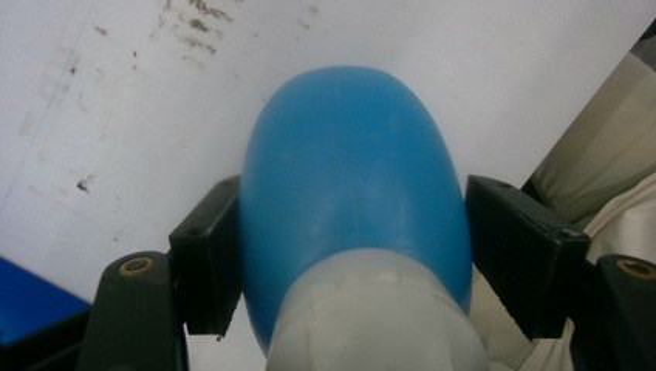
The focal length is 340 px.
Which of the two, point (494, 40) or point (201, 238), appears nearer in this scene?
point (201, 238)

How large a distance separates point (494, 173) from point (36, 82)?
30.7 centimetres

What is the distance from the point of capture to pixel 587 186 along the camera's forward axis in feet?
1.20

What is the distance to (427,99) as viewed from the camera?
21.9 centimetres

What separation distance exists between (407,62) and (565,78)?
0.10 metres

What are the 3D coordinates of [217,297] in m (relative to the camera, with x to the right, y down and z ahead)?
(-0.025, 0.025, 0.075)

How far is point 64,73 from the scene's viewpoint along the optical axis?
0.691 ft

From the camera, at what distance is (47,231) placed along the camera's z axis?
234mm

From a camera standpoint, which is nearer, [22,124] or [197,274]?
[197,274]

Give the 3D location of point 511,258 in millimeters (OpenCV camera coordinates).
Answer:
(46, 19, 83)

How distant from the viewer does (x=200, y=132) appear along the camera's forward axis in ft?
0.72

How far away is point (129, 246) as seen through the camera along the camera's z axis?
0.24m

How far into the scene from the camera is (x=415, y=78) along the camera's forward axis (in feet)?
0.71

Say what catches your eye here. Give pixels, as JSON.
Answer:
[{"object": "blue bottle", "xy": [351, 172]}]

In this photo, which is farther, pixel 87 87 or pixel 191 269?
pixel 87 87

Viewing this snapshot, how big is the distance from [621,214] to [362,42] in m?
0.33

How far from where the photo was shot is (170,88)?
0.21 metres

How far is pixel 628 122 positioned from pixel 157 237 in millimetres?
444
